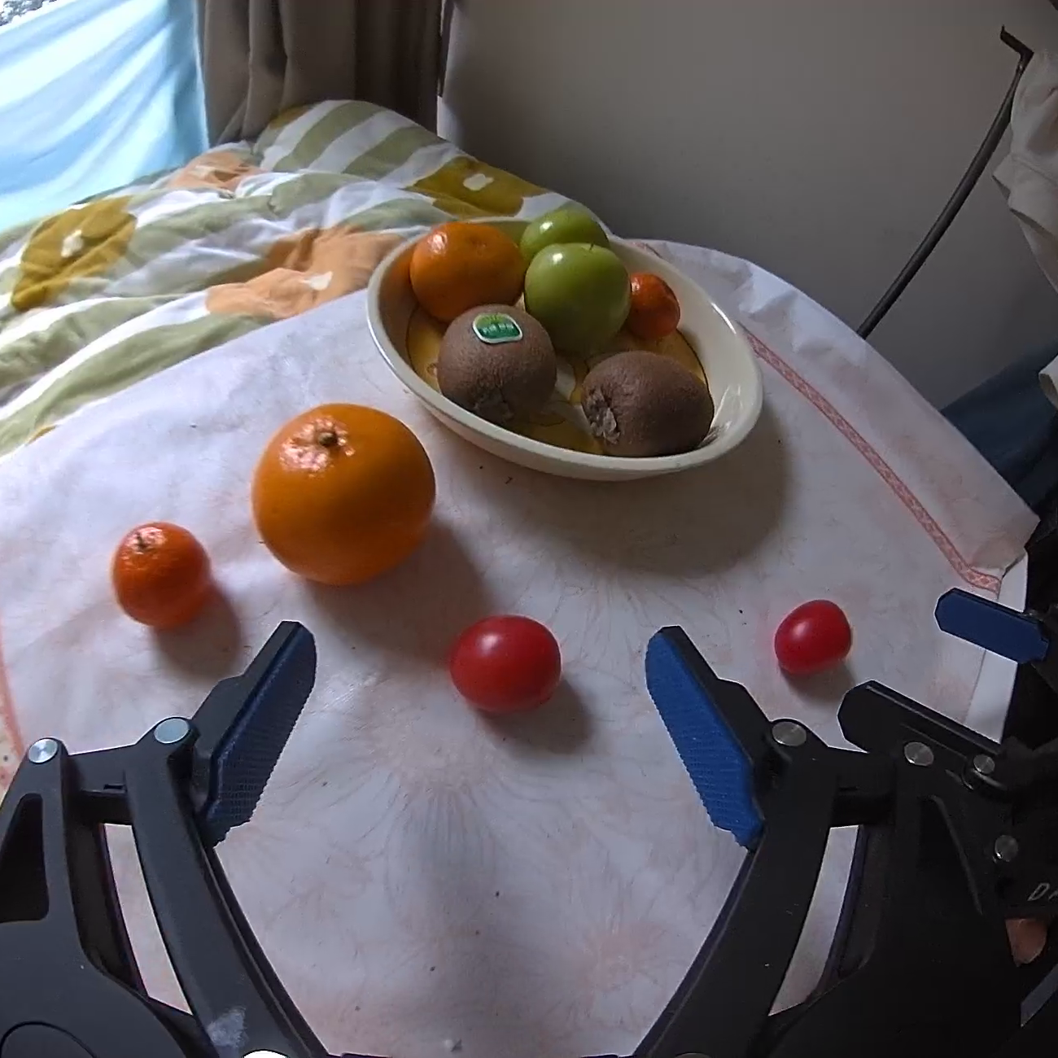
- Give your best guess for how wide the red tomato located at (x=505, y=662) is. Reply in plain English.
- Something like 33 millimeters.
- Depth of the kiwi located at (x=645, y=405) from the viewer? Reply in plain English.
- Close to 179 millimeters.
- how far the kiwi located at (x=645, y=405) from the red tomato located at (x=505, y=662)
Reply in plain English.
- That's roughly 107 millimeters.
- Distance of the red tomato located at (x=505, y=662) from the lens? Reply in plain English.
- The camera is 137 millimeters from the red tomato located at (x=505, y=662).
